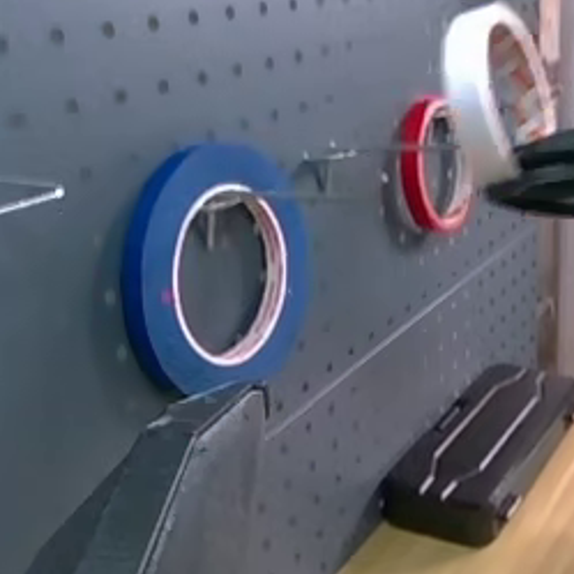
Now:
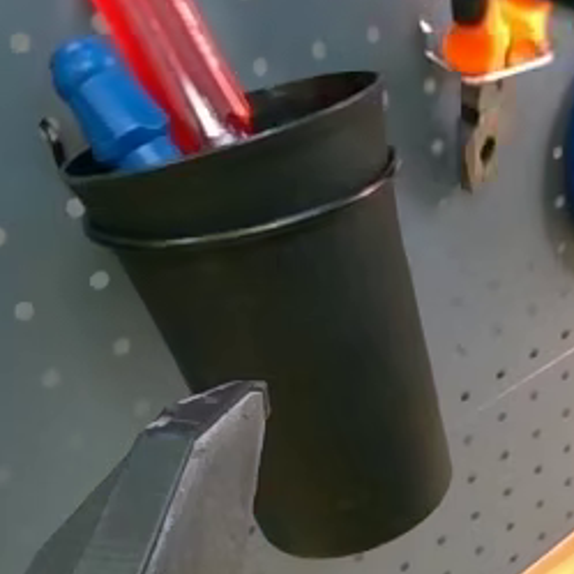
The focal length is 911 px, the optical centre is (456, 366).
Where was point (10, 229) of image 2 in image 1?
out of view
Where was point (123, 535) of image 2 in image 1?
on the gripper
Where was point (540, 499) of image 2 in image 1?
out of view
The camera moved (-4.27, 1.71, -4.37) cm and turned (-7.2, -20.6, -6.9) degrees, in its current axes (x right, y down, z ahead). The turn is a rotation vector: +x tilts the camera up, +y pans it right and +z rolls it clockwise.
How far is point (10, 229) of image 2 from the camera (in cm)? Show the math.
Match in image 1: out of view, so can't triangulate
Estimated depth ≈ 26.3 cm
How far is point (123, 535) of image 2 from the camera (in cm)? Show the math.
Match in image 1: it moves with the camera, so can't triangulate
Estimated depth ≈ 8.8 cm
